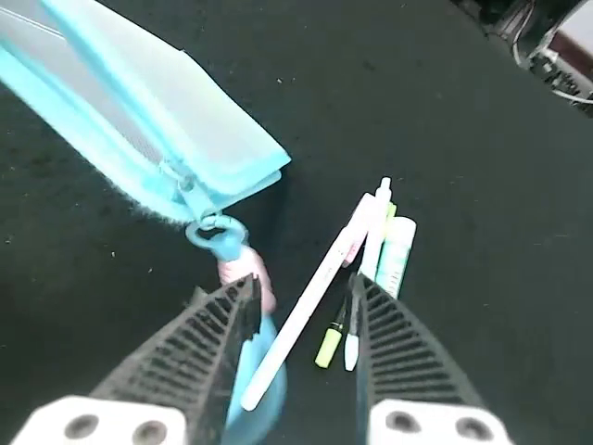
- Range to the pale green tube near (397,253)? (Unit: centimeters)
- 32.8 centimetres
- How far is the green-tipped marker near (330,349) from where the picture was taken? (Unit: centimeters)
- 29.7 centimetres
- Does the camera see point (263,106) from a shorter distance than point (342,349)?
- No
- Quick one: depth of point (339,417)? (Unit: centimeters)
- 28.7 centimetres
